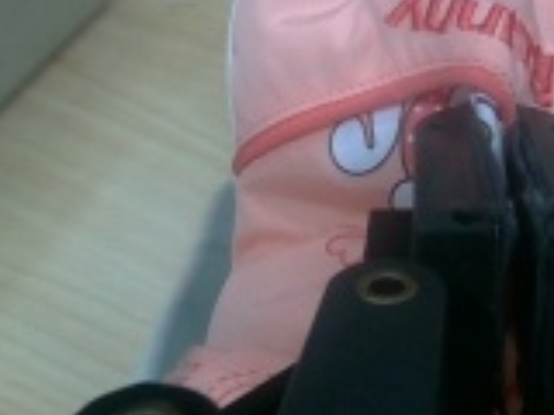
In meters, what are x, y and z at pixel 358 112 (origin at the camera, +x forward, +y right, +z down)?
(0.126, 0.014, -0.016)

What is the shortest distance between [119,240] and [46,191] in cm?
4.2

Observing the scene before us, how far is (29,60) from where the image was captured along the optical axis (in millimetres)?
366

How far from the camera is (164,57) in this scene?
1.242 ft

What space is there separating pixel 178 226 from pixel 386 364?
0.882 feet

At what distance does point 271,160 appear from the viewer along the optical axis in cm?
13.1

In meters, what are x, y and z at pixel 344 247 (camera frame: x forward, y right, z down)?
(0.120, 0.011, 0.006)

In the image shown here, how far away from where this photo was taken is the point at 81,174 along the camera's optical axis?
342 millimetres

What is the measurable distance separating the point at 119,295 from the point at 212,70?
121mm

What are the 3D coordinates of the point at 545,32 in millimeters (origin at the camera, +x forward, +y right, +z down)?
(125, 47, -31)

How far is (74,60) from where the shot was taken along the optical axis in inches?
15.01

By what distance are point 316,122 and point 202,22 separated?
0.278 m

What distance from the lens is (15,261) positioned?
0.321 m

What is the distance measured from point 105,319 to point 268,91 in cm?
18.7

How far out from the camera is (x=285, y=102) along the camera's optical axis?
0.443 feet

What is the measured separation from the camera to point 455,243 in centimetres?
7.5

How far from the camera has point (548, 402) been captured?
75 mm
